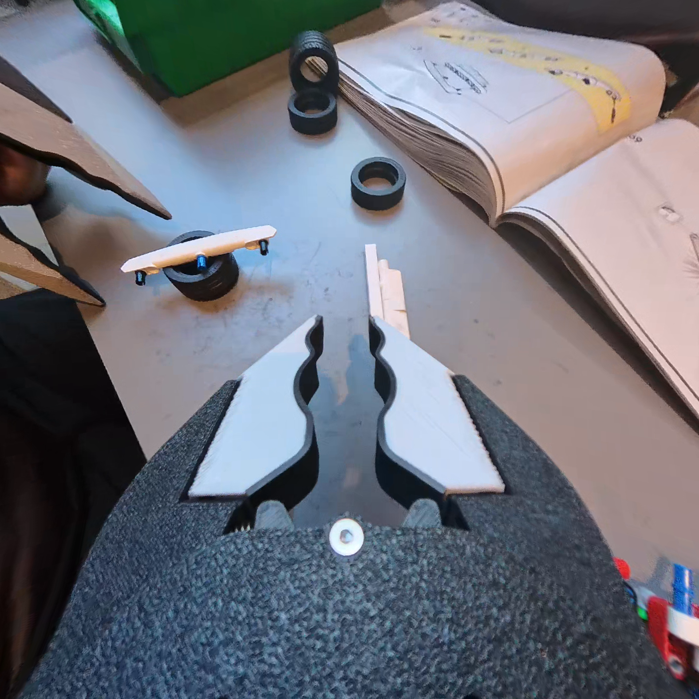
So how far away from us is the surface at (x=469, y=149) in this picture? 20.4 cm
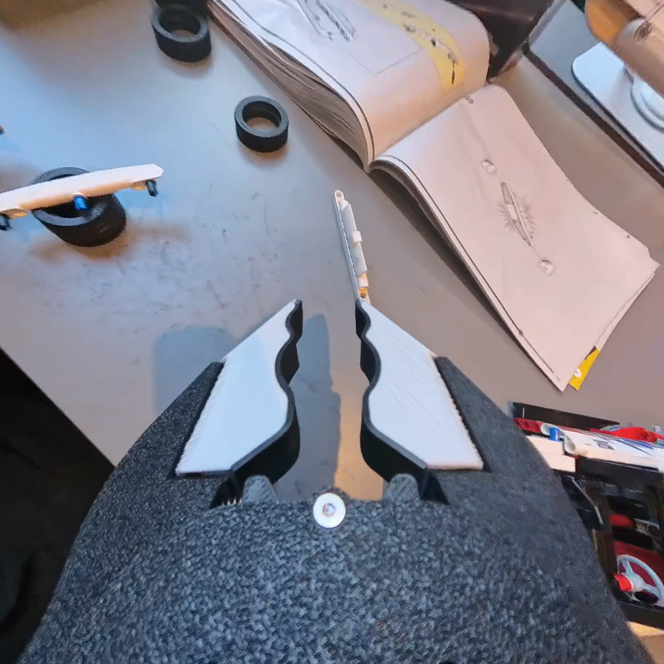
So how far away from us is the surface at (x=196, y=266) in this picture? 19.7 cm
